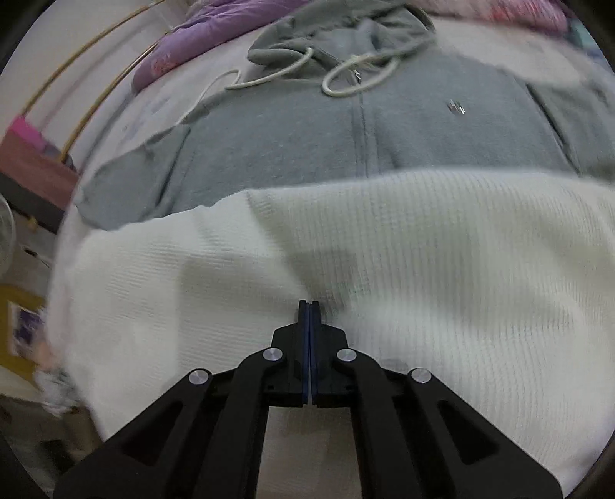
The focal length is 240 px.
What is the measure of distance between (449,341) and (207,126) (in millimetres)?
320

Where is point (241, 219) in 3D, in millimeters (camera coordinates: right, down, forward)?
(-35, -16, 125)

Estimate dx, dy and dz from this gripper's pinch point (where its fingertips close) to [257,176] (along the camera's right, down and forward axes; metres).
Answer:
(-0.044, -0.099, 0.066)

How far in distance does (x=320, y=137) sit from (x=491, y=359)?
0.20 m

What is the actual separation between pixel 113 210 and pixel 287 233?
351mm

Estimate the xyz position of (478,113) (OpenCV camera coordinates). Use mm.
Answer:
(152, -121, 143)

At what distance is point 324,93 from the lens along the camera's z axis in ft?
0.67

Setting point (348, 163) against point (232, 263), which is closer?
point (232, 263)

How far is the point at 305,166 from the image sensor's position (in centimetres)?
18.1

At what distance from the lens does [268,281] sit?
0.12 meters

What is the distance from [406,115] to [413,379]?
194 mm

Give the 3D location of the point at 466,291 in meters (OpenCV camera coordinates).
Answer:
(0.073, 0.020, 0.090)

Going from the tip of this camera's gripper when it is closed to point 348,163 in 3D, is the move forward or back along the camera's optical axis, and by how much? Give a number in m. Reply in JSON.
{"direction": "forward", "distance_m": 0.039}

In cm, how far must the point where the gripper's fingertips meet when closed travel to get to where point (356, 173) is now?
10.3

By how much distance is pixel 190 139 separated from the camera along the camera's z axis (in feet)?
0.85

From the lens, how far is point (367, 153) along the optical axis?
0.17 m

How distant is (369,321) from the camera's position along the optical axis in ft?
0.34

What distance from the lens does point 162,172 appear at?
25.1cm

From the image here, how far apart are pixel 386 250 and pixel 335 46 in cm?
30.3

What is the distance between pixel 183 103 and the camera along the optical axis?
1.112ft

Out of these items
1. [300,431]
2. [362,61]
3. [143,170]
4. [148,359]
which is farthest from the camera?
[143,170]

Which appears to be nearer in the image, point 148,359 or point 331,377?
point 331,377

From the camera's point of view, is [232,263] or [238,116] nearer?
[232,263]

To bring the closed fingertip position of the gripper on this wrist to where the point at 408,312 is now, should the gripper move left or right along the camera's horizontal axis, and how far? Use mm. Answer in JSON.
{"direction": "right", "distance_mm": 45}

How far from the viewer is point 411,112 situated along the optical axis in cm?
16.6

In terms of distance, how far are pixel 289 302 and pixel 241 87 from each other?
273 mm

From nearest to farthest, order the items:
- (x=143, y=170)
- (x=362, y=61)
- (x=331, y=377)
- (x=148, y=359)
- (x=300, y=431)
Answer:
(x=331, y=377) → (x=300, y=431) → (x=148, y=359) → (x=362, y=61) → (x=143, y=170)
